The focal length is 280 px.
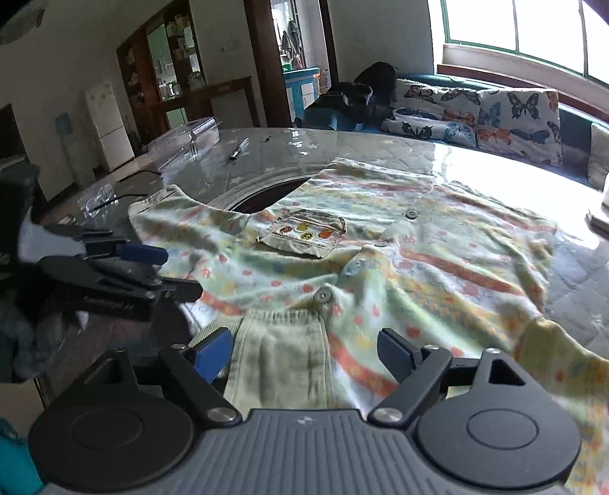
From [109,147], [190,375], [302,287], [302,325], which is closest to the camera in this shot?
[190,375]

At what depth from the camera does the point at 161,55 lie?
2.999m

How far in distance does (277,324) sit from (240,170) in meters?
0.365

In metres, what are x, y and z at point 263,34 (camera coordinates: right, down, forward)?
(-0.389, -2.179, 2.007)

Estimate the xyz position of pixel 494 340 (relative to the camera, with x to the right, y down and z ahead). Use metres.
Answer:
(0.132, 0.054, 0.160)

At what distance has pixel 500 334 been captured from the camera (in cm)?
16.1

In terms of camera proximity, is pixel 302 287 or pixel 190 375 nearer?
pixel 190 375

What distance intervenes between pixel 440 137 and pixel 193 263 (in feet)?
5.222

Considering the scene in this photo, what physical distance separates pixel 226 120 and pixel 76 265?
3.211 m

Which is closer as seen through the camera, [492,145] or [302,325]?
[302,325]

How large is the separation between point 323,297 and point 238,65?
9.908ft

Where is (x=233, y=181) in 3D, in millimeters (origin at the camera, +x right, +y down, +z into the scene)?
(-118, -136, 441)

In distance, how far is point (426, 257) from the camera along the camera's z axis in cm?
24.0

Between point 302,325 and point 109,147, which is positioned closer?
point 302,325

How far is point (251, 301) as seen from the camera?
22.9cm

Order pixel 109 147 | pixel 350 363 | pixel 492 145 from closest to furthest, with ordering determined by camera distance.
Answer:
pixel 350 363
pixel 492 145
pixel 109 147

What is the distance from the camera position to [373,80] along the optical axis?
157.4cm

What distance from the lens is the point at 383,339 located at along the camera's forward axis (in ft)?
0.411

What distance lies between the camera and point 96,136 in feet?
10.050

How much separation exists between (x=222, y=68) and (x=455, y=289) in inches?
126.57

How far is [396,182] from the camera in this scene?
36.1 centimetres

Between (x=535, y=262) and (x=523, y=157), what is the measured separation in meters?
1.564

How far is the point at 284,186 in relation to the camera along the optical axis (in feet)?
1.312
